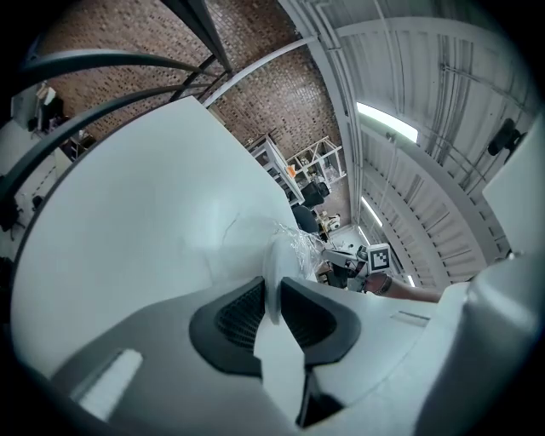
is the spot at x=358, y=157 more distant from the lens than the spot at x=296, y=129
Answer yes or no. yes
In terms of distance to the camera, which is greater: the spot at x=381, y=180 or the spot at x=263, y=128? the spot at x=381, y=180
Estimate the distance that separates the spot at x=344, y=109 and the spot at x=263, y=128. about 1.87 meters
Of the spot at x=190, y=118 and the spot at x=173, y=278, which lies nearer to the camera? the spot at x=173, y=278
